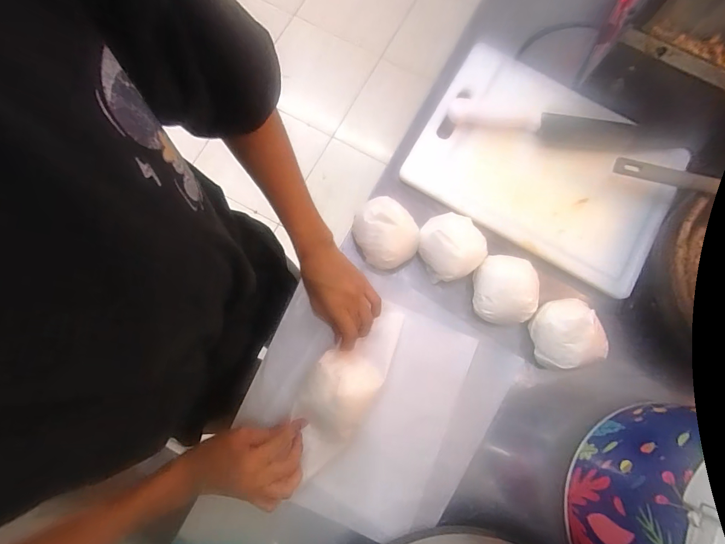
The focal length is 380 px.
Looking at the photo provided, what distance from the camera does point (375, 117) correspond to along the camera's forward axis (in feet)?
4.626

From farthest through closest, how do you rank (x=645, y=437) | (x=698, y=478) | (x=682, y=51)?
(x=682, y=51) > (x=645, y=437) > (x=698, y=478)

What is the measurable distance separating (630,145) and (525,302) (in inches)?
10.71

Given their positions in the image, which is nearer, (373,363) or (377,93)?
(373,363)

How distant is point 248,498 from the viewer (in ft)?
1.363

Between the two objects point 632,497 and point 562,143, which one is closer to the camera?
point 632,497

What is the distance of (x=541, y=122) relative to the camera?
52.5cm

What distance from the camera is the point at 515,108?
527mm

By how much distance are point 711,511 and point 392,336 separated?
1.039ft

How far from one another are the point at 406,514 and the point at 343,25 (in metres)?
1.656

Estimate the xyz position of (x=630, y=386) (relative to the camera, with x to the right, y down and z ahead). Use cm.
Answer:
(34.6, 14.8, 49.3)

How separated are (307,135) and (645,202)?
1.147 meters

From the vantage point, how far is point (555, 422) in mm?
509

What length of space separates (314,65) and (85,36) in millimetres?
1567

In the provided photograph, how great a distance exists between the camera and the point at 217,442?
0.410 meters

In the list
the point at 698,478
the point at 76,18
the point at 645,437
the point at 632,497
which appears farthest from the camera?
the point at 645,437

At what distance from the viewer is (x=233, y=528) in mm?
498

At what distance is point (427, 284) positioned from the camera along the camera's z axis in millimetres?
510

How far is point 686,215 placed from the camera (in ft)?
1.520

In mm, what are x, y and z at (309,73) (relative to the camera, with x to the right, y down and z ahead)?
(-218, -816, 1563)

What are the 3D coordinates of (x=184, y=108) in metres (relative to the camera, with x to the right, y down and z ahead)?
(-0.133, -0.123, 0.285)

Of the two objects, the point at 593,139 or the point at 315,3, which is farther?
the point at 315,3

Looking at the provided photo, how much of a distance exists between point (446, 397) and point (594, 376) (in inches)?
8.06
